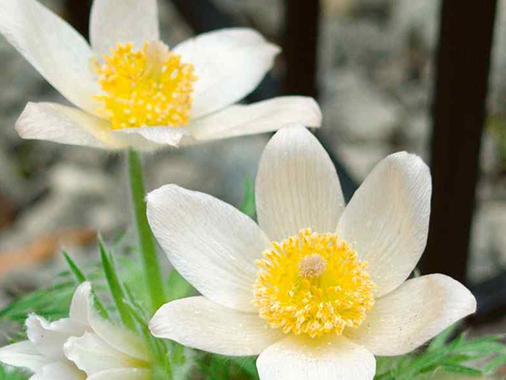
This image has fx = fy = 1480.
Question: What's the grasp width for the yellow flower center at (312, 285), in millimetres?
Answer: 21

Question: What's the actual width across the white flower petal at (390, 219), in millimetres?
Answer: 15

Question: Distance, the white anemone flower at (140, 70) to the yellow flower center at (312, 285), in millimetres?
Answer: 60

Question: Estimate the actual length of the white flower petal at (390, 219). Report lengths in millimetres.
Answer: 26

